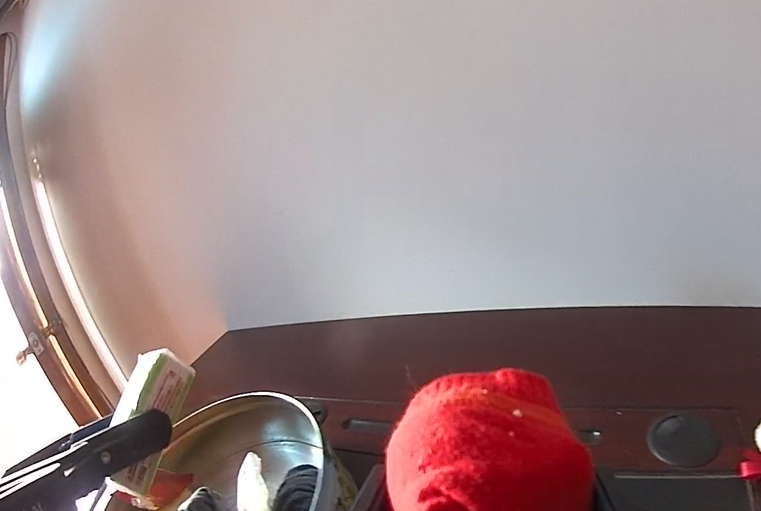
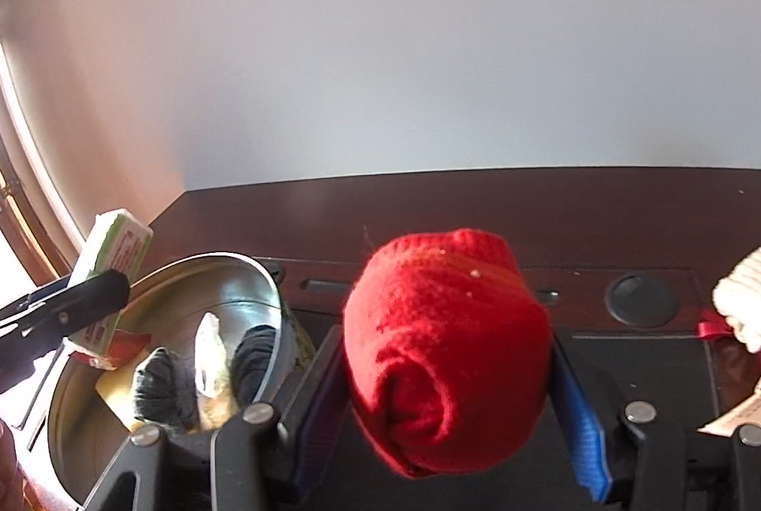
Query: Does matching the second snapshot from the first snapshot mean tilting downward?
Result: yes
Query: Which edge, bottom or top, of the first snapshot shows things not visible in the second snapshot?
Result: top
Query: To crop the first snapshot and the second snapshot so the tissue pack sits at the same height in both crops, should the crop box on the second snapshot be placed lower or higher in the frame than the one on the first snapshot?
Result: higher
